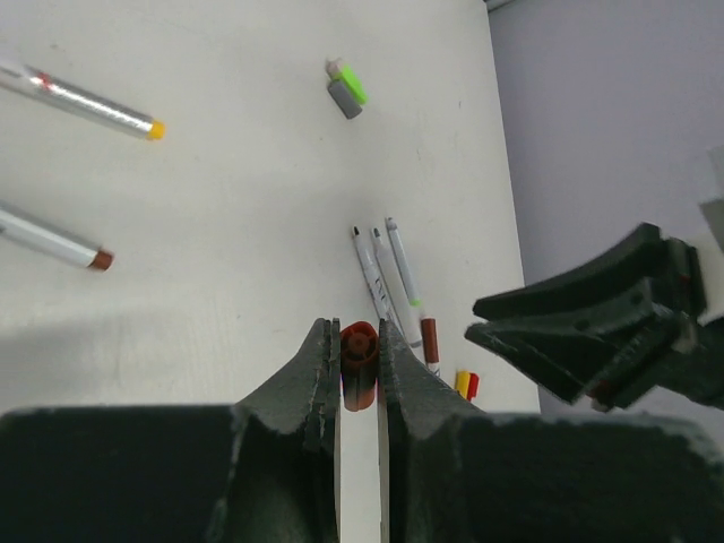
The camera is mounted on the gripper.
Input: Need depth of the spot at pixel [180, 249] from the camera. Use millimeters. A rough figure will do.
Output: 229
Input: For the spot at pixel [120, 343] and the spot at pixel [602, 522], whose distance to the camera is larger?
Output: spot at pixel [120, 343]
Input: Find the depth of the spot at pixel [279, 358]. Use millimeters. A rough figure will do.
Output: 274
